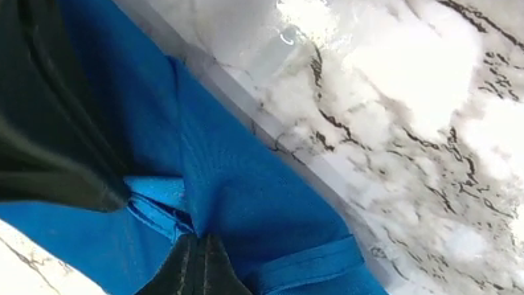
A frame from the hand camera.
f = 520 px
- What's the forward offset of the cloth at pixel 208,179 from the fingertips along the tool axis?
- Around 1.2cm forward.
